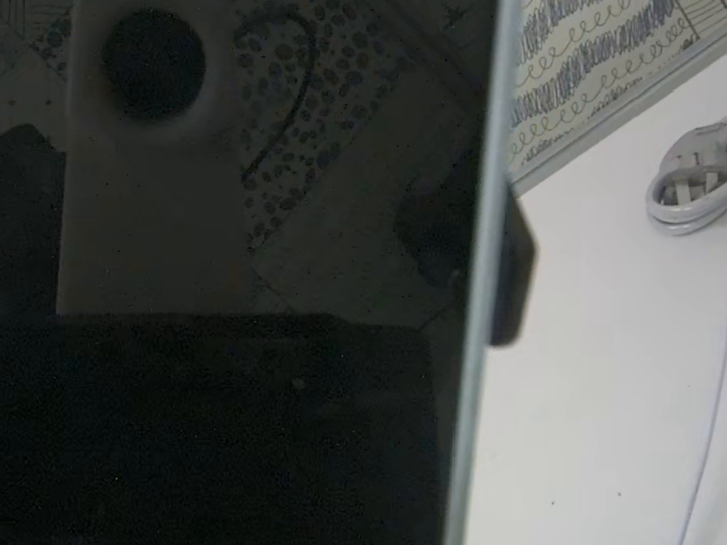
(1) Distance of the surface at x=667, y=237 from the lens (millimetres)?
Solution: 516 mm
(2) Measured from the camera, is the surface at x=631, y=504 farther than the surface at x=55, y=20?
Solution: yes
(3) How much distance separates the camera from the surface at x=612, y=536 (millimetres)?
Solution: 420 mm
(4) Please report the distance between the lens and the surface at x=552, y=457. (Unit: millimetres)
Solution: 468 mm
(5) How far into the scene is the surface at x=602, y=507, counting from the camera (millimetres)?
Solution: 431 mm
